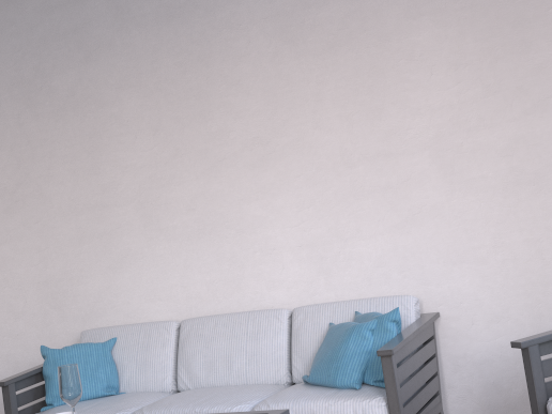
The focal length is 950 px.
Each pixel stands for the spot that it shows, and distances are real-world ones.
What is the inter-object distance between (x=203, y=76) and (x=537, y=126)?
1.83m

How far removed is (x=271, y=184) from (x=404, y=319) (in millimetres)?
1063

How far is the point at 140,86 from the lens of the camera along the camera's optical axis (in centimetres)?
547

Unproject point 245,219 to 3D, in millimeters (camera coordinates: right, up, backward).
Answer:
(-169, -70, -5216)

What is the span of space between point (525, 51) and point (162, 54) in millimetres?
2026

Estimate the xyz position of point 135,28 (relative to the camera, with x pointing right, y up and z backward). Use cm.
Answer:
(-82, 104, -547)

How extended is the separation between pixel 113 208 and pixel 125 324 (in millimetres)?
699

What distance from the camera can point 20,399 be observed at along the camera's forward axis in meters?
5.01

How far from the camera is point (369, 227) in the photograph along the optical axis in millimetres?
4929

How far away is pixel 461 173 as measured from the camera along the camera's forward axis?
4726 mm

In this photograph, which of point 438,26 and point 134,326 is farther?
point 134,326

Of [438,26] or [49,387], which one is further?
[49,387]

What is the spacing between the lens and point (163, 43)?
5.40 metres

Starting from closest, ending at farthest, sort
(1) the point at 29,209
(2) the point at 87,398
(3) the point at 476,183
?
(3) the point at 476,183, (2) the point at 87,398, (1) the point at 29,209

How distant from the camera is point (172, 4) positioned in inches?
211

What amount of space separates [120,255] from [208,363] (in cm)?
95

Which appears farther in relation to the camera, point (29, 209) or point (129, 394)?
point (29, 209)

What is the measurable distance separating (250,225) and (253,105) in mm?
656

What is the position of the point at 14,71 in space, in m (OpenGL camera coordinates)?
(-1.64, 0.85, -5.84)

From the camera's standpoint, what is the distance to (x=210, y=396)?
4.62 meters

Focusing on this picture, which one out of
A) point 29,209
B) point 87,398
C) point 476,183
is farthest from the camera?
point 29,209

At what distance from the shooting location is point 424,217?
481 centimetres

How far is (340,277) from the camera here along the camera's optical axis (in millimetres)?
4998
